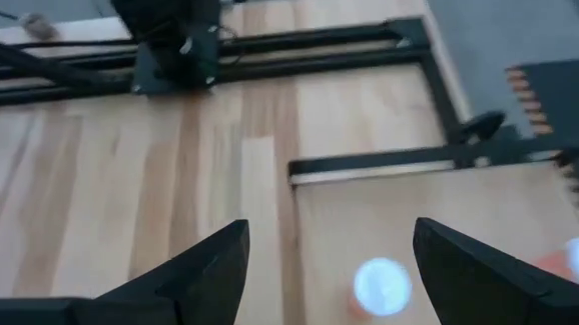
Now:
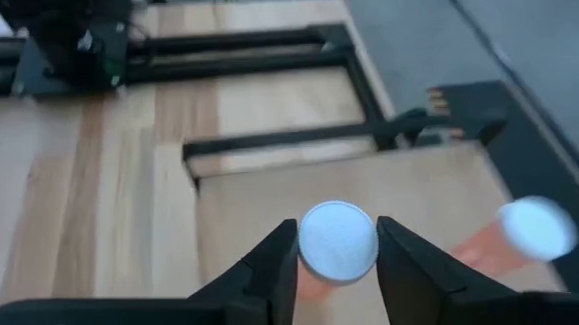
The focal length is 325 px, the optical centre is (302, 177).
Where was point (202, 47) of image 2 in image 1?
[284, 45]
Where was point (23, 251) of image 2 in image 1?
[144, 225]
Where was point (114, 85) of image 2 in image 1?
[208, 84]
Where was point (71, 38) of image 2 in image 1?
[176, 43]
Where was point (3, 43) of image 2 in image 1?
[121, 46]
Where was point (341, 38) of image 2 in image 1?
[417, 35]
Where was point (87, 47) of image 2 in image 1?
[187, 50]
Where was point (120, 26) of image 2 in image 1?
[213, 28]
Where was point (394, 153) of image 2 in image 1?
[471, 169]
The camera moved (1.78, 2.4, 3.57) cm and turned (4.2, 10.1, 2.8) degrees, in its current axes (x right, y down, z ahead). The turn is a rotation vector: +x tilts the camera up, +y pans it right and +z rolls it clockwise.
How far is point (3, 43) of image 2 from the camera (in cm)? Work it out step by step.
Same point in image 1: (121, 46)
Lens distortion: small
With the camera's turn undone = (121, 46) rotated by (-4.2, -10.1, -2.8) degrees = (37, 70)
Parallax in x = 37 - 3 = 34 px
Pixels from centre = 37 - 302 = -265 px
Depth = (focal length · move right - pixels from centre · move ahead) / parallax = (325 · 1.78 - (-265) · 3.57) / 34 = (578.5 - (-946.05)) / 34 = 1524.55 / 34 = 44.8 cm
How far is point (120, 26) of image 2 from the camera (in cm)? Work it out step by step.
Same point in image 1: (213, 28)
Lens distortion: small
With the camera's turn undone = (213, 28) rotated by (-4.2, -10.1, -2.8) degrees = (144, 53)
Parallax in y = 53 - 26 = 27 px
Pixels from centre = 53 - 177 = -124 px
Depth = (focal length · move down - pixels from centre · move ahead) / parallax = (325 · 2.4 - (-124) · 3.57) / 27 = (780 - (-442.68)) / 27 = 1222.68 / 27 = 45.3 cm
